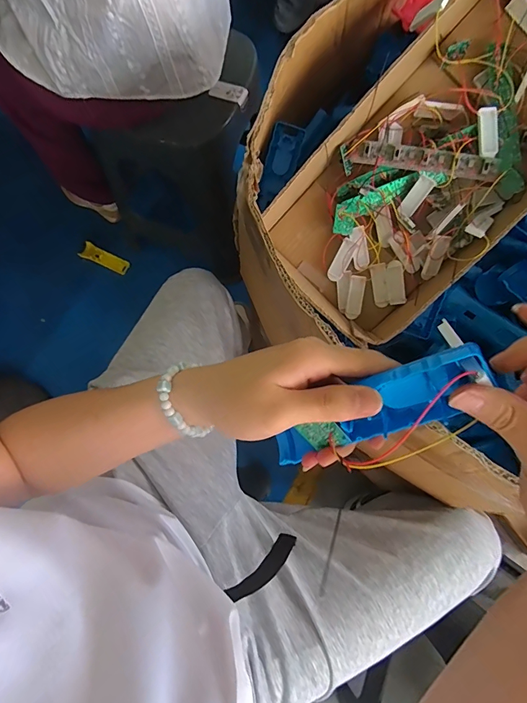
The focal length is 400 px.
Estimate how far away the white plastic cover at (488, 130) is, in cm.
45.5
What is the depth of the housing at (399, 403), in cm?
25.1
